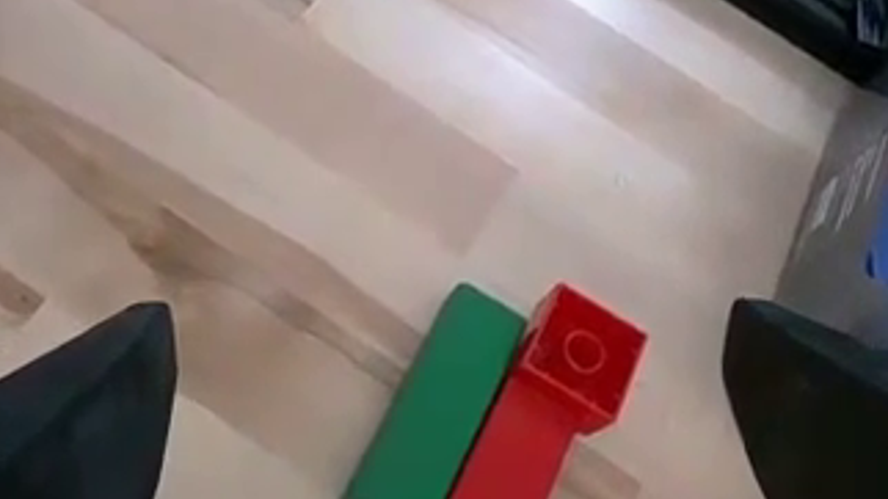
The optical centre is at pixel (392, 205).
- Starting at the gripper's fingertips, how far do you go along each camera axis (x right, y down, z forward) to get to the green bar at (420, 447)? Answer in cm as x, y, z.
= (-0.2, 5.2, 13.9)
